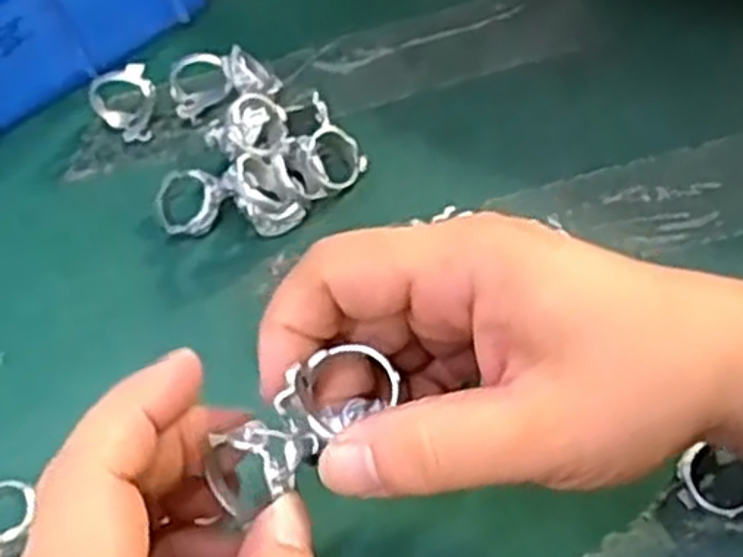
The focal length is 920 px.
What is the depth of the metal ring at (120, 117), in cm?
38.0
